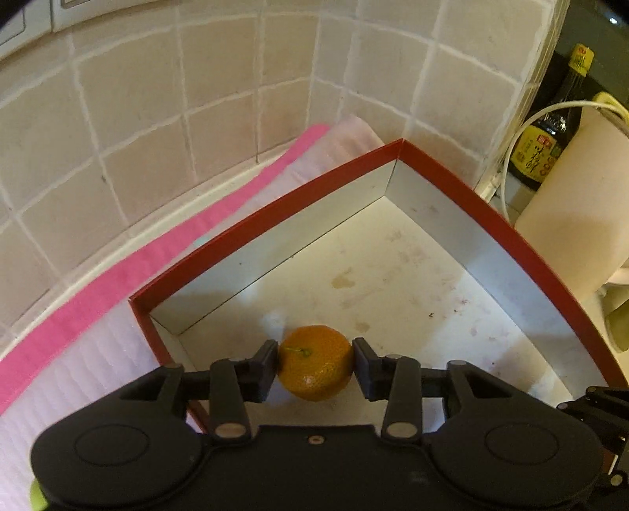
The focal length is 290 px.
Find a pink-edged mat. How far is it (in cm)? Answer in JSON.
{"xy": [98, 311], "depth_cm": 17.6}
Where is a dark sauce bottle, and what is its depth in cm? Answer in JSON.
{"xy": [547, 134], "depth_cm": 29.7}
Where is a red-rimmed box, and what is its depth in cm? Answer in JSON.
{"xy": [464, 189], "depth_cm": 18.9}
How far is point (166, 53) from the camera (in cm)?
13.9
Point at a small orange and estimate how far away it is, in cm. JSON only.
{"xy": [315, 362], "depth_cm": 12.5}
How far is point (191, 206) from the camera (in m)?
0.246
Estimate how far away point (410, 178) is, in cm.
22.2
